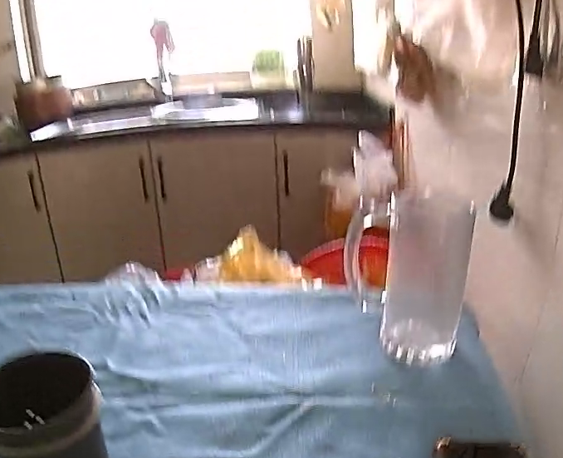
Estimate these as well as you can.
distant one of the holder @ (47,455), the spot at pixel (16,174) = spot at pixel (16,174)
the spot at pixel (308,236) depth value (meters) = 1.58
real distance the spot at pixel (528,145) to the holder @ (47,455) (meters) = 0.65
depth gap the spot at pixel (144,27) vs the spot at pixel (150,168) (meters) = 0.46
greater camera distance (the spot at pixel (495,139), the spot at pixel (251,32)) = spot at pixel (251,32)
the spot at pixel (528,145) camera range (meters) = 0.62
